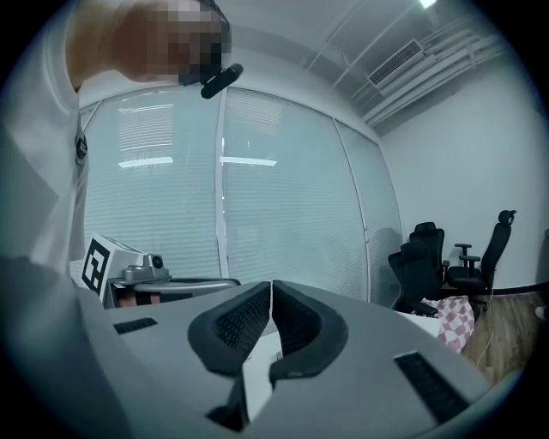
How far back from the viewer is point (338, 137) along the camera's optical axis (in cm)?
111.9

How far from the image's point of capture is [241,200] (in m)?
0.655

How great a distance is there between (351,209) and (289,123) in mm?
862

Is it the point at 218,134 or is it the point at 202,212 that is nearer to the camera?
the point at 202,212

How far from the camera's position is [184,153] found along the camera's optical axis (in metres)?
0.572

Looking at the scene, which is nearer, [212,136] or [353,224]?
[212,136]

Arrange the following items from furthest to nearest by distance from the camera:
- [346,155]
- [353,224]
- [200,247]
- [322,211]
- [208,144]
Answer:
[346,155] > [353,224] > [322,211] > [208,144] > [200,247]

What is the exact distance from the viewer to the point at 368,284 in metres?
0.936

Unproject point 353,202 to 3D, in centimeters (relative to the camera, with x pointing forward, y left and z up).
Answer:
(100.8, -68.3, 12.0)

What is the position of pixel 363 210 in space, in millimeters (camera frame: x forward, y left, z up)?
(1048, -813, 57)

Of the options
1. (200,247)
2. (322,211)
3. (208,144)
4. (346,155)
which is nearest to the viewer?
(200,247)

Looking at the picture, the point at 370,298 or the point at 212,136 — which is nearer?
the point at 212,136

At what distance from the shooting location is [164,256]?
1.541 feet

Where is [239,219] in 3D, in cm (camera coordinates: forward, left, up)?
(63.6, 17.4, -1.6)

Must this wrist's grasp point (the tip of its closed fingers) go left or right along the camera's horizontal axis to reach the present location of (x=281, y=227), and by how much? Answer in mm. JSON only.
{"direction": "right", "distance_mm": 48}

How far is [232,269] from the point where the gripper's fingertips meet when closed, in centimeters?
55.4

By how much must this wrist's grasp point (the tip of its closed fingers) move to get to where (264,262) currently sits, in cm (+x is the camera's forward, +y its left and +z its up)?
(53.9, 4.4, -18.6)

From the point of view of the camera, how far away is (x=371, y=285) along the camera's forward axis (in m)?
0.967

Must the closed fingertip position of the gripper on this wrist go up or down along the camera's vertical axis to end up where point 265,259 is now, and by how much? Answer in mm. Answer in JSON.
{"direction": "down", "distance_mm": 169}

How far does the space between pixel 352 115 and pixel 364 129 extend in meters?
0.274

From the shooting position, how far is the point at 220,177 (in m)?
0.625

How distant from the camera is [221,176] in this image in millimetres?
630

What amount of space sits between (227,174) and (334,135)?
1.130 m

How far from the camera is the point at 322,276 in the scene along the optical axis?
0.763 meters

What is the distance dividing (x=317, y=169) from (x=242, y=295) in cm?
97.9

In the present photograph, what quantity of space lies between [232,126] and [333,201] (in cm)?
86.5

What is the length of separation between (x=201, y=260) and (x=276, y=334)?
513 millimetres
